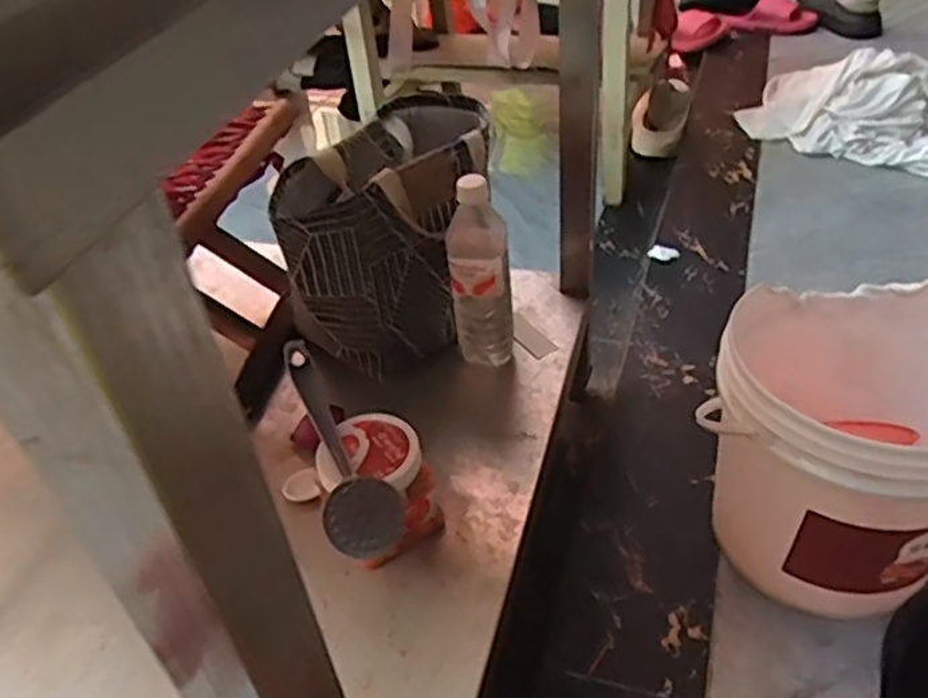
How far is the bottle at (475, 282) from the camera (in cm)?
85.7
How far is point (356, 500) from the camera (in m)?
0.680
